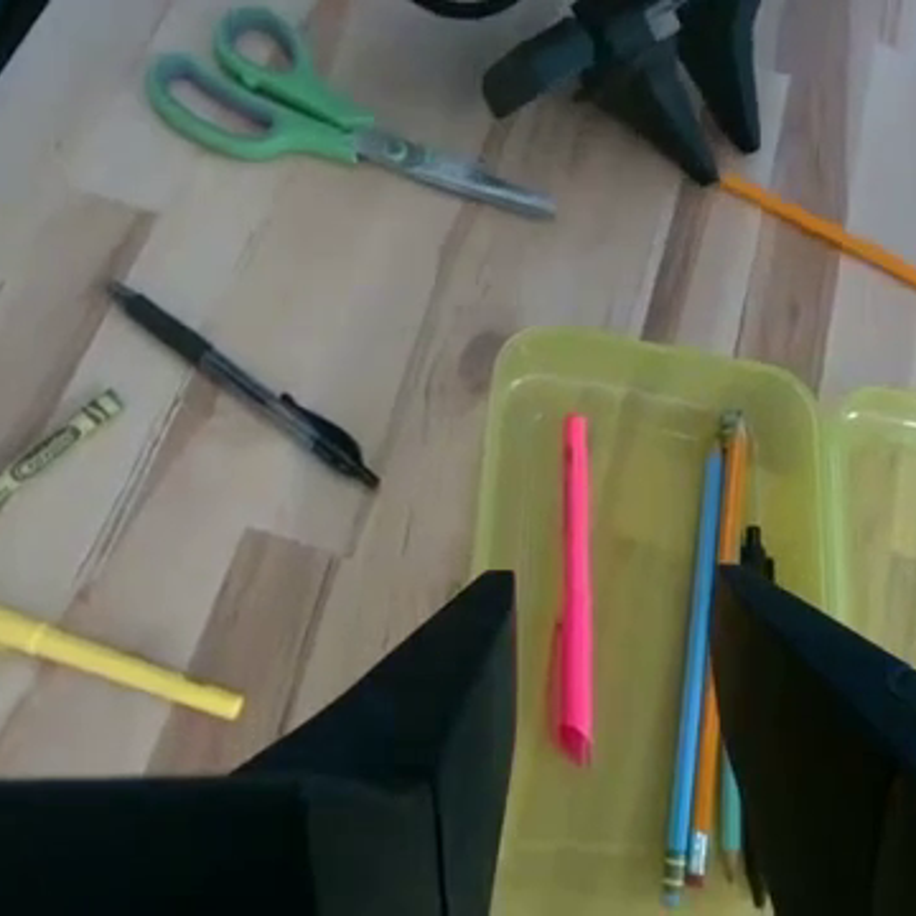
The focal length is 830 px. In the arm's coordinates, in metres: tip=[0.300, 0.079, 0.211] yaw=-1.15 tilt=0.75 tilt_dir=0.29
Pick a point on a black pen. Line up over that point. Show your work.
Black pen: at (242, 382)
Spot straight below the gripper: (487, 720)
Error right in the image ≈ -0.104 m
Error up in the image ≈ 0.130 m
Image right, in the arm's axes = (cos(yaw), sin(yaw)) = (cos(-1.15), sin(-1.15)) = (0.408, -0.913)
Image up, in the arm's axes = (-sin(yaw), cos(yaw)) = (0.913, 0.408)
Move = error right × image right + error up × image up = -0.104 × (0.408, -0.913) + 0.130 × (0.913, 0.408) = (0.076, 0.148) m
New position = tip + move = (0.300, 0.079) + (0.076, 0.148) = (0.376, 0.227) m
Length of the move = √(0.076² + 0.148²) = 0.166 m
Lined up before moving (within 0.02 m)? 0.166 ≥ 0.02, so no
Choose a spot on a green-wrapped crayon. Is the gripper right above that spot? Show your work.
Green-wrapped crayon: at (16, 477)
Spot straight below the gripper: (487, 720)
Error right in the image ≈ -0.181 m
Error up in the image ≈ 0.084 m
Image right, in the arm's axes = (cos(yaw), sin(yaw)) = (cos(-1.15), sin(-1.15)) = (0.408, -0.913)
Image up, in the arm's axes = (-sin(yaw), cos(yaw)) = (0.913, 0.408)
Move = error right × image right + error up × image up = -0.181 × (0.408, -0.913) + 0.084 × (0.913, 0.408) = (0.003, 0.200) m
New position = tip + move = (0.300, 0.079) + (0.003, 0.200) = (0.303, 0.279) m
Length of the move = √(0.003² + 0.200²) = 0.200 m
Lined up (within 0.02 m)? 0.200 ≥ 0.02, so no
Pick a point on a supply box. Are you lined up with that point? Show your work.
Supply box: at (632, 410)
Spot straight below the gripper: (487, 720)
Error right in the image ≈ 0.060 m
Error up in the image ≈ 0.130 m
Image right, in the arm's axes = (cos(yaw), sin(yaw)) = (cos(-1.15), sin(-1.15)) = (0.408, -0.913)
Image up, in the arm's axes = (-sin(yaw), cos(yaw)) = (0.913, 0.408)
Move = error right × image right + error up × image up = 0.060 × (0.408, -0.913) + 0.130 × (0.913, 0.408) = (0.143, -0.002) m
New position = tip + move = (0.300, 0.079) + (0.143, -0.002) = (0.443, 0.077) m
Length of the move = √(0.143² + (-0.002)²) = 0.143 m
Lined up (within 0.02 m)? 0.143 ≥ 0.02, so no
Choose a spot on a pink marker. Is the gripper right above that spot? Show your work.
Pink marker: at (573, 586)
Spot straight below the gripper: (487, 720)
Error right in the image ≈ 0.031 m
Error up in the image ≈ 0.050 m
Image right, in the arm's axes = (cos(yaw), sin(yaw)) = (cos(-1.15), sin(-1.15)) = (0.408, -0.913)
Image up, in the arm's axes = (-sin(yaw), cos(yaw)) = (0.913, 0.408)
Move = error right × image right + error up × image up = 0.031 × (0.408, -0.913) + 0.050 × (0.913, 0.408) = (0.058, -0.008) m
New position = tip + move = (0.300, 0.079) + (0.058, -0.008) = (0.358, 0.071) m
Length of the move = √(0.058² + (-0.008)²) = 0.059 m
Lined up (within 0.02 m)? 0.059 ≥ 0.02, so no
